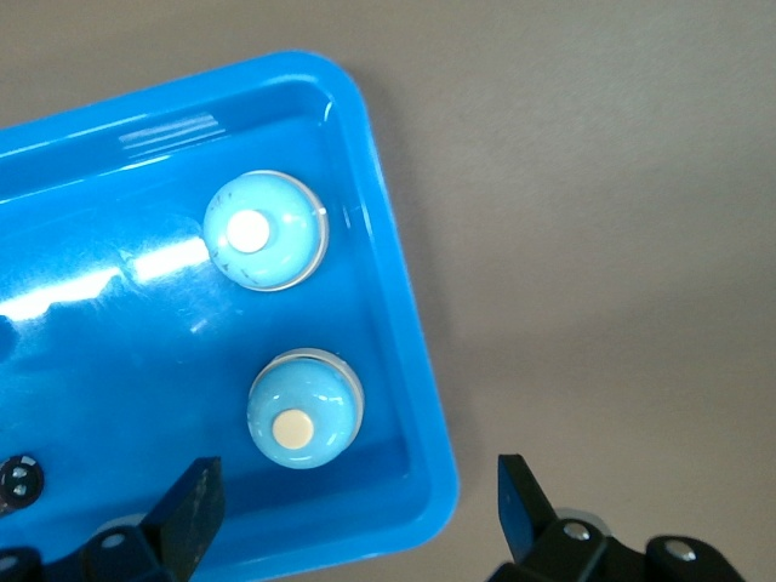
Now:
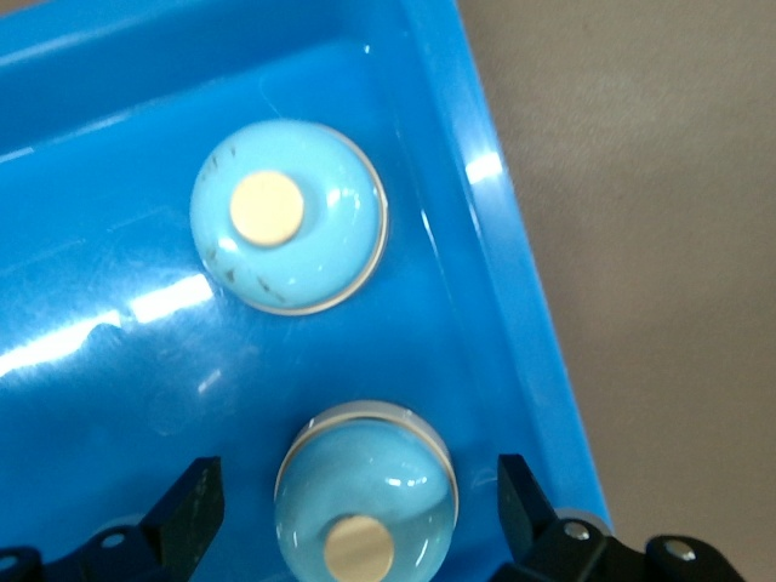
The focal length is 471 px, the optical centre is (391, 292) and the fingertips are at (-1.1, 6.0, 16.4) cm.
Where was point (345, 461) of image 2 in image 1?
[290, 380]
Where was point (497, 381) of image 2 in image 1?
[387, 341]
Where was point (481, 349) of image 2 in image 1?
[380, 320]
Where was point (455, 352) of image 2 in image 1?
[366, 320]
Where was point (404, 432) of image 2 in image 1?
[329, 367]
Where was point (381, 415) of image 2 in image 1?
[317, 356]
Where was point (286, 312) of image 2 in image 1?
[259, 289]
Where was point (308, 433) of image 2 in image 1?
[272, 365]
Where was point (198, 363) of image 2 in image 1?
[203, 318]
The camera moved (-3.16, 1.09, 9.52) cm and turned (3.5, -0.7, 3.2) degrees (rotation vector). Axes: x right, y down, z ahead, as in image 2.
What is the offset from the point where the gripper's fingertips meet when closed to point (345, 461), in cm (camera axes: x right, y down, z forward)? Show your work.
Same point in image 1: (290, 380)
Lens distortion: small
With the camera's turn undone = (290, 380) rotated by (-3.5, 0.7, -3.2) degrees = (301, 415)
Shift in y = 415 − 461 = -46 px
Pixels from centre = 415 − 292 = 123 px
Depth = (focal length × move down − pixels from centre × move ahead) / shift = (471 × 1.09 − 123 × 9.52) / (-46) = (513.39 − 1170.96) / (-46) = -657.57 / (-46) = 14.3 cm
Right of the camera = (x − centre x) × depth / focal length = (345 − 391) × 14.3 / 471 = -1.4 cm
Down from the camera = (y − centre y) × depth / focal length = (461 − 292) × 14.3 / 471 = 5.1 cm
Offset = (right, down, depth) − fingertips = (-1.4, 5.1, 14.3) − (-1.1, 6.0, 16.4) = (-0.3, -0.9, -2.1) cm
Between the fingers? maybe
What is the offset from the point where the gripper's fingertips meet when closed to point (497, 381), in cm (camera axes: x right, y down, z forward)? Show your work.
Same point in image 1: (387, 341)
Lens distortion: small
With the camera's turn undone = (387, 341) rotated by (-3.5, 0.7, -3.2) degrees = (396, 370)
Shift in x = 396 − 497 = -101 px
Pixels from centre = 396 − 391 = 5 px
Depth = (focal length × move right − pixels from centre × move ahead) / shift = (471 × (-3.16) − 5 × 9.52) / (-101) = (-1488.36 − 47.6) / (-101) = -1535.96 / (-101) = 15.2 cm
Right of the camera = (x − centre x) × depth / focal length = (497 − 391) × 15.2 / 471 = 3.4 cm
Down from the camera = (y − centre y) × depth / focal length = (381 − 292) × 15.2 / 471 = 2.9 cm
Offset = (right, down, depth) − fingertips = (3.4, 2.9, 15.2) − (-1.1, 6.0, 16.4) = (4.5, -3.1, -1.2) cm
Between the fingers? no
